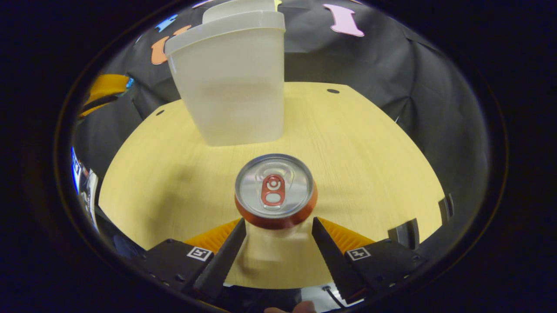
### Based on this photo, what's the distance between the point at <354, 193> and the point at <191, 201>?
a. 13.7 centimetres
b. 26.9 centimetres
b. 26.9 centimetres

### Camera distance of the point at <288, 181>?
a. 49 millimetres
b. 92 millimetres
b. 92 millimetres

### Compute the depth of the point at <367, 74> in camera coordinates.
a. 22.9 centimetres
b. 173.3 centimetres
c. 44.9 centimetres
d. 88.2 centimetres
c. 44.9 centimetres

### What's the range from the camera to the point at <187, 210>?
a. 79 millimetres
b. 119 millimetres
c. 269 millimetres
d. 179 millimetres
d. 179 millimetres

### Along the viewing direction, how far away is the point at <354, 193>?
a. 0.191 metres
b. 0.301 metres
a. 0.191 metres

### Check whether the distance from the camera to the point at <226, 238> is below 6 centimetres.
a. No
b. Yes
a. No

